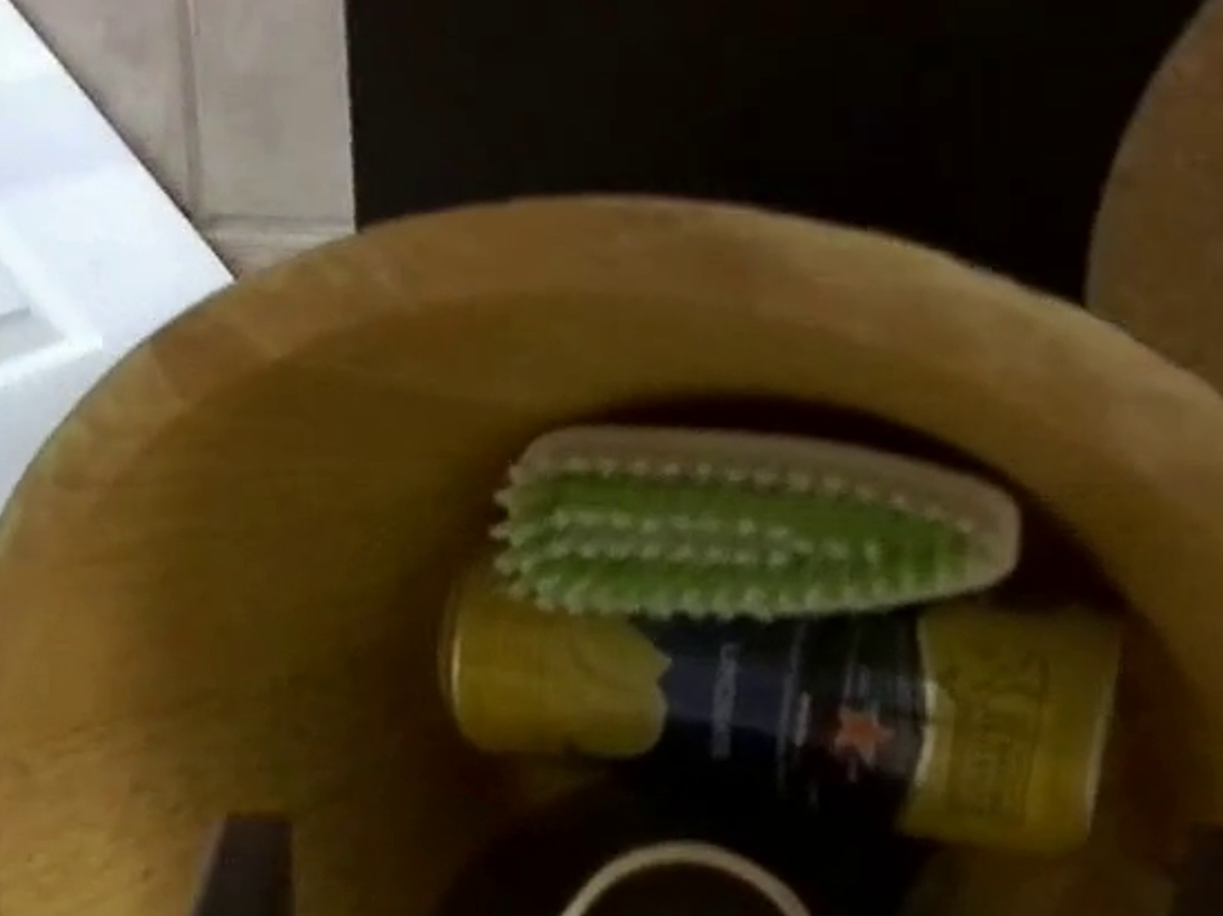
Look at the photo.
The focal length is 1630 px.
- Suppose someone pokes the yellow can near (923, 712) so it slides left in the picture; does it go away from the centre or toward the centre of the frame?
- toward the centre
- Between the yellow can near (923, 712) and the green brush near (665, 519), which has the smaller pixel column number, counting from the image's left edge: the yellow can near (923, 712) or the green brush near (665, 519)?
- the green brush
